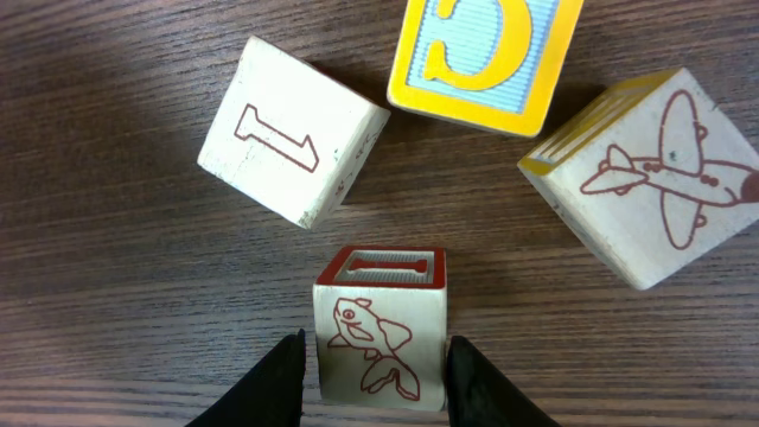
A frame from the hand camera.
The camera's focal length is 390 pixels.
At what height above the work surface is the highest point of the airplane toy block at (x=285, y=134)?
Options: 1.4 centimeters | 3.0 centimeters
3.0 centimeters
